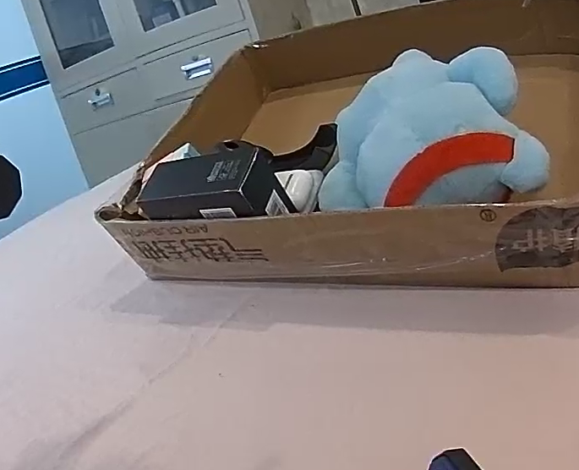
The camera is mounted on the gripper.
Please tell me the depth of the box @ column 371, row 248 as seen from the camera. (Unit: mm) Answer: 360
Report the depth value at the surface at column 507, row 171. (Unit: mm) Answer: 319
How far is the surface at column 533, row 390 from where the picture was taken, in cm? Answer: 23.9
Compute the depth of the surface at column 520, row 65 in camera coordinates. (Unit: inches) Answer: 20.1
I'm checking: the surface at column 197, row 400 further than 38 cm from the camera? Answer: no
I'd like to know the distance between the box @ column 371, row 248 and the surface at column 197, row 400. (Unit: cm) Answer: 15.5
